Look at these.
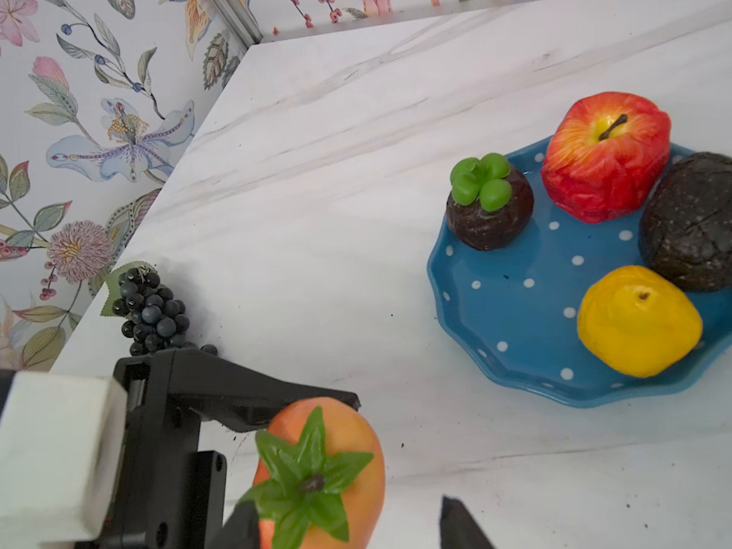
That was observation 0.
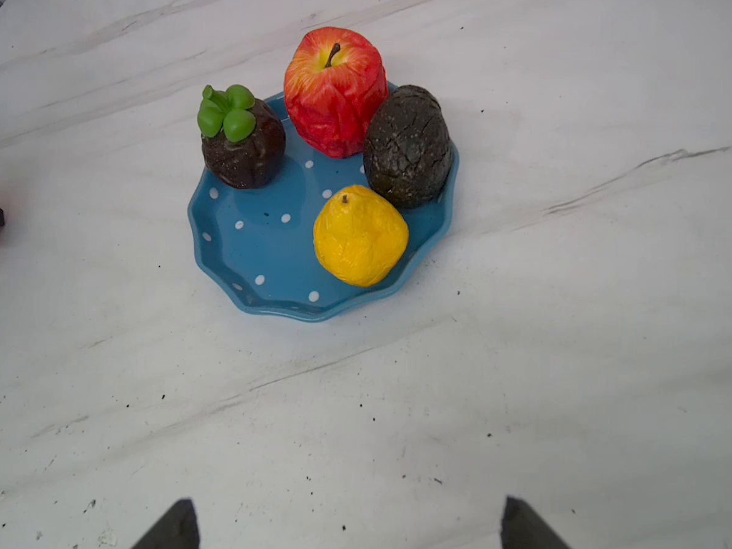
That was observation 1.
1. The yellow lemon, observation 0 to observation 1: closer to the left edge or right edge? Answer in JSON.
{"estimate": "left edge"}
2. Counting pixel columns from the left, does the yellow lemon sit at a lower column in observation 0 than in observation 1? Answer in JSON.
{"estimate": "no"}
